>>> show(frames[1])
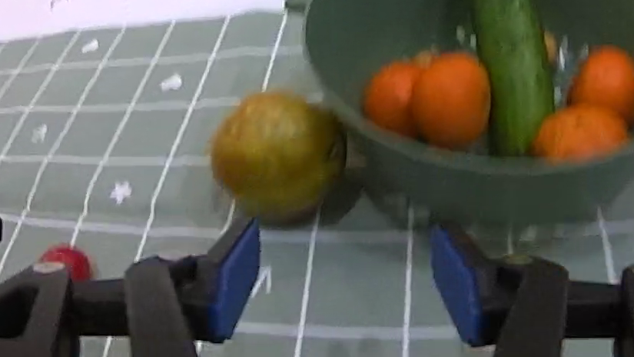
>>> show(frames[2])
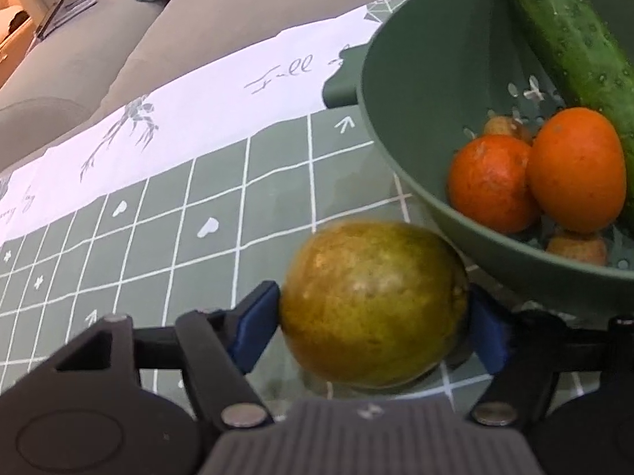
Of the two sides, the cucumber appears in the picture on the right.
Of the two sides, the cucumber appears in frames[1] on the right.
